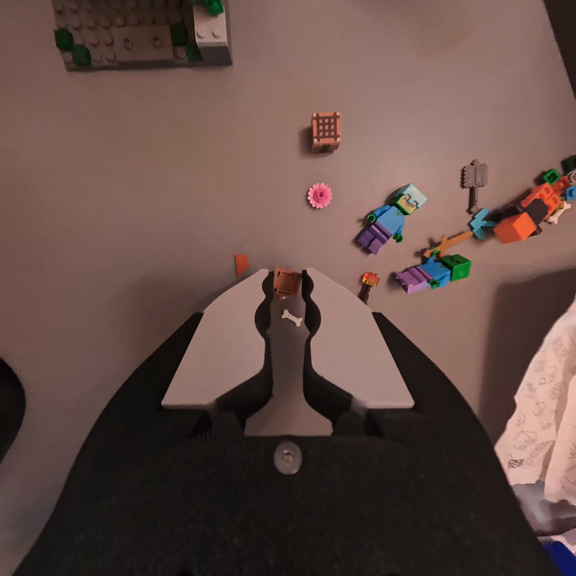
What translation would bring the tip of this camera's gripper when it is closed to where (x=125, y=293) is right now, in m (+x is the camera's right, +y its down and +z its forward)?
(-0.113, 0.013, 0.023)

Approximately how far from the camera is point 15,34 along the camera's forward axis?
0.139 metres

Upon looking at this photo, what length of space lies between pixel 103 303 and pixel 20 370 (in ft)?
0.271

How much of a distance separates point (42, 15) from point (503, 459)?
41.8 cm

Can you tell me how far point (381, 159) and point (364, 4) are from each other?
0.274ft

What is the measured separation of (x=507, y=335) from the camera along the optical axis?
6.95 inches

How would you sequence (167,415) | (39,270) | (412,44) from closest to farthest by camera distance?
(167,415) < (412,44) < (39,270)

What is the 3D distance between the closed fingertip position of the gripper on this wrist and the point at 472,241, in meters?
0.128

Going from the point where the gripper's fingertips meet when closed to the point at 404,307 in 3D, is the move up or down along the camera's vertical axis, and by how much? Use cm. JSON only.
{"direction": "down", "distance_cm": 2.2}

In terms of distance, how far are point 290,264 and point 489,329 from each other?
0.499ft

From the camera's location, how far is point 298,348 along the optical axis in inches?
6.97

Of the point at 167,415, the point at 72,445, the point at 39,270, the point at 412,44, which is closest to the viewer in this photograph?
the point at 167,415

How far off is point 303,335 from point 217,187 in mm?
116

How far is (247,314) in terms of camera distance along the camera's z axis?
0.094m

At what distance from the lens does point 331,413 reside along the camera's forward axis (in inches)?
2.81

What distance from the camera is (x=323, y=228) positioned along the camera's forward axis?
0.529 ft

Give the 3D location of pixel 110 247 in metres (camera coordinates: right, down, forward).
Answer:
(-0.119, -0.027, 0.161)

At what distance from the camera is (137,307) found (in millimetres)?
169

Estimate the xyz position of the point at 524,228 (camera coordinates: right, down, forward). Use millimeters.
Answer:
(138, -35, 140)

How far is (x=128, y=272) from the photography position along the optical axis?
0.540 feet

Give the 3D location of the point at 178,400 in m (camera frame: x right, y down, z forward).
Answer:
(-0.029, 0.030, 0.064)

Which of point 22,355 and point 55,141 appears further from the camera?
point 22,355

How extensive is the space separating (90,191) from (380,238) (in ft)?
0.617

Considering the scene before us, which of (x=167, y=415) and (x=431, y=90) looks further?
(x=431, y=90)

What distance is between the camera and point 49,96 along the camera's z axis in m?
0.145

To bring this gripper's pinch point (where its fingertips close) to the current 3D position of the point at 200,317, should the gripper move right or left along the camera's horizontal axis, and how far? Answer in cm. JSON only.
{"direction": "left", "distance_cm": 3.3}

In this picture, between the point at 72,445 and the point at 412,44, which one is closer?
the point at 412,44
